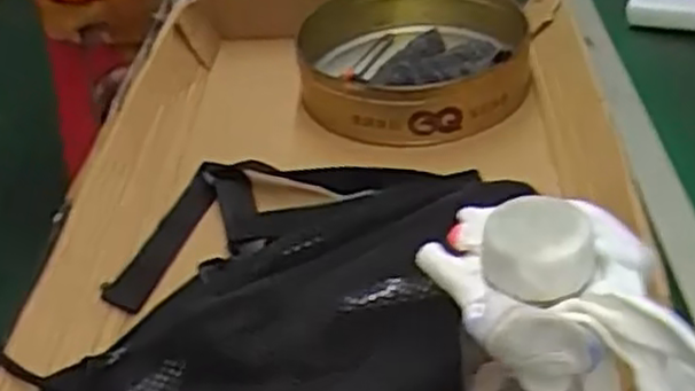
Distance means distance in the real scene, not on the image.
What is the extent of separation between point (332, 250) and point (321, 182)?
0.14 metres

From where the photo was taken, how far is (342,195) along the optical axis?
0.58 m

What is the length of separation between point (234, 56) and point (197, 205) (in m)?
0.21

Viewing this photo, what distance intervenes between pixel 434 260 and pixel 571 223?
6.0 centimetres

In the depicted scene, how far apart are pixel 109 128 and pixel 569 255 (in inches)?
19.18

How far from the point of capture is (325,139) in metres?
0.66

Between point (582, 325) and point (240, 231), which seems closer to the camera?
point (582, 325)

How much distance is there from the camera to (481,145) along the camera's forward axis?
633 mm

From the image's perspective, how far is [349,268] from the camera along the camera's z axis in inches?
17.29

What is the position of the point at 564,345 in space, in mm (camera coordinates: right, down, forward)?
(80, 55, 306)

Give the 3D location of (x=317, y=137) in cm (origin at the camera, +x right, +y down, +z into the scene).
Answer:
(-2.2, -4.6, 66.6)

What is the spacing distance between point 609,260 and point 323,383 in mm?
151

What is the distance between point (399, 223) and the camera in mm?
459

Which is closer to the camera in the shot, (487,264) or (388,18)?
(487,264)

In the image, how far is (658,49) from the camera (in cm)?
77.7

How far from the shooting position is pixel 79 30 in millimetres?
1293

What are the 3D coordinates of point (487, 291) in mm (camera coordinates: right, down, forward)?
(56, 38, 330)

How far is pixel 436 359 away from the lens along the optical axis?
16.17 inches

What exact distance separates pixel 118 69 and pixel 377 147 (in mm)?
793

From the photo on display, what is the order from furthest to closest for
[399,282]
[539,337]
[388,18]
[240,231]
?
[388,18] → [240,231] → [399,282] → [539,337]

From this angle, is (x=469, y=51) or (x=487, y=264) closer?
(x=487, y=264)

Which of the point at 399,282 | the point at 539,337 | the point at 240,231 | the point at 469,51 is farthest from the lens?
the point at 469,51

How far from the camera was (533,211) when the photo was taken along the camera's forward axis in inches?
13.01
